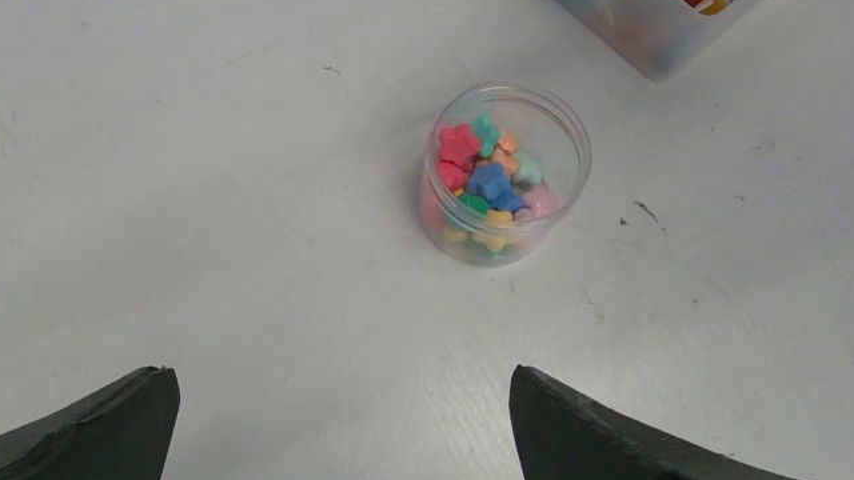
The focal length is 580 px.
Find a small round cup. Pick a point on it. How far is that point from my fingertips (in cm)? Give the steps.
Where the fingertips would meet: pixel (339, 380), depth ≈ 14.9 cm
Small round cup: pixel (527, 112), depth ≈ 30.9 cm
Forward = object depth - fingertip depth = 30.9 - 14.9 = 16.0 cm
Right of the fingertips ≈ 9.9 cm
Down from the fingertips ≈ -12.3 cm
Total distance = √(forward² + right² + down²) = √(16.0² + 9.9² + (-12.3)²) = 22.5 cm
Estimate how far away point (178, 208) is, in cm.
36.2
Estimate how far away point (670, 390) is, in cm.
31.6
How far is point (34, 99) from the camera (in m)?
0.390
